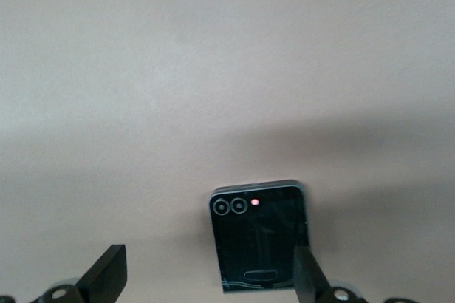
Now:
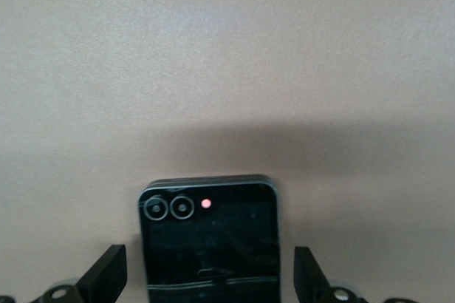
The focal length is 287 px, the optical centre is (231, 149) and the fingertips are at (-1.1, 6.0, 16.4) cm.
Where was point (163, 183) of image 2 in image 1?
[224, 190]
